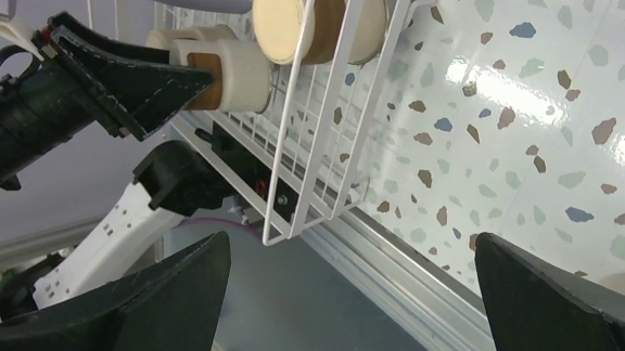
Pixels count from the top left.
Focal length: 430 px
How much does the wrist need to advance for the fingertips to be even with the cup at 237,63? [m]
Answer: 0.273m or so.
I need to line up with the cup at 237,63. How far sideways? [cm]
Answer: Just about 11.2cm to the left.
